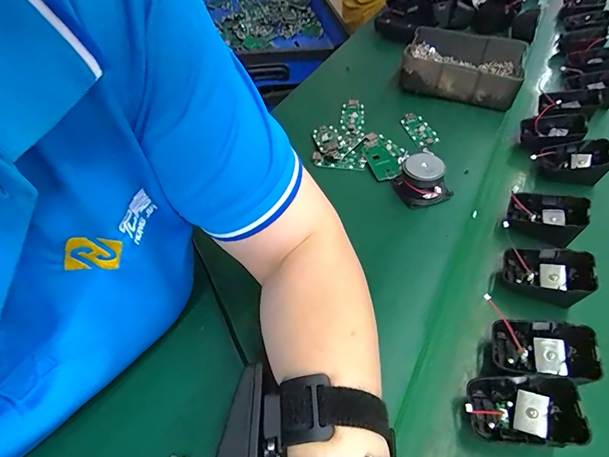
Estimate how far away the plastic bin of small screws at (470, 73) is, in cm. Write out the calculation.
Opposite edges: (402, 55), (524, 80)
Real size ≈ 18.1 cm
Size in pixels = √((524 − 402)² + (80 − 55)²) = 125 px
Focal length ≈ 360 px
Distance from the camera = focal length × real size / size in pixels = 360 × 18.1 / 125 = 52.1 cm
